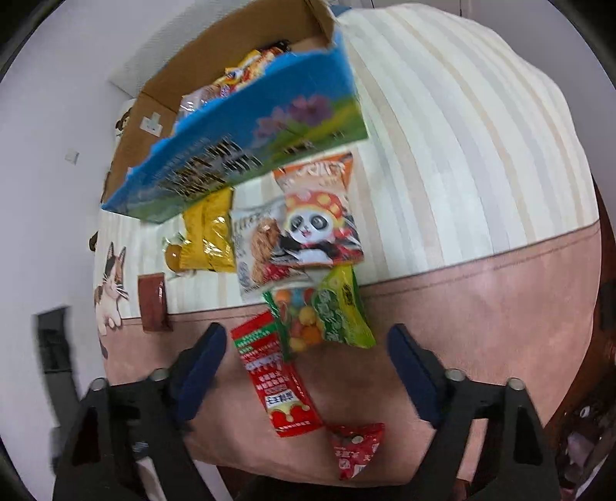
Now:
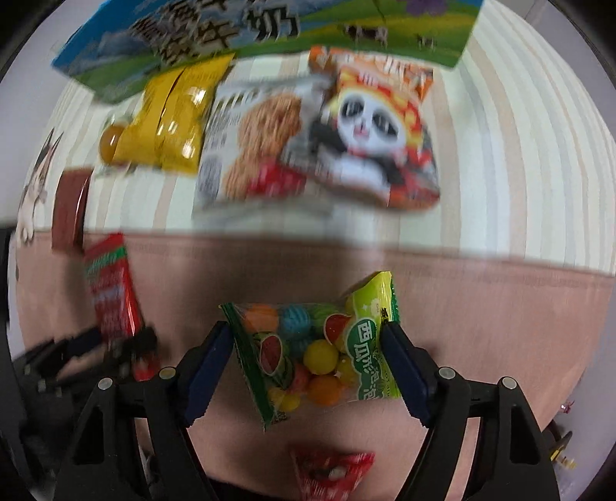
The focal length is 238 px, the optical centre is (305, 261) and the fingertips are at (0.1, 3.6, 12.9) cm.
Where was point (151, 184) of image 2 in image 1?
[210, 281]
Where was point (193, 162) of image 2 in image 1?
[233, 266]
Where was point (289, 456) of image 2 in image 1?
[327, 435]
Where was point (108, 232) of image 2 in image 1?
[189, 314]
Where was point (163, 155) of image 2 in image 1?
[214, 264]
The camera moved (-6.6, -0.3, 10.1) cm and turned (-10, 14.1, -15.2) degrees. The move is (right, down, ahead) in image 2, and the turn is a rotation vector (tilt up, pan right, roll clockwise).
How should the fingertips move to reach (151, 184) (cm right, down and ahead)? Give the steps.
Same point in image 1: (210, 281)
Lens distortion: too large to triangulate
Estimated depth ≈ 15.0 cm
Right of the camera ≈ -12.0 cm
Down from the camera ≈ -6.0 cm
From the fingertips = (right, down, depth) - fingertips = (-12.0, -6.0, 15.0) - (0.1, 3.6, 12.9) = (-12.1, -9.6, 2.1) cm
Would the fingertips close on that exact spot? no
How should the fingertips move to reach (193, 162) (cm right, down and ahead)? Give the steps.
Same point in image 1: (233, 266)
Lens distortion: too large to triangulate
Estimated depth ≈ 13.6 cm
Right of the camera ≈ -7.4 cm
Down from the camera ≈ -6.5 cm
From the fingertips = (right, down, depth) - fingertips = (-7.4, -6.5, 13.6) - (0.1, 3.6, 12.9) = (-7.5, -10.1, 0.7) cm
Would the fingertips close on that exact spot? no
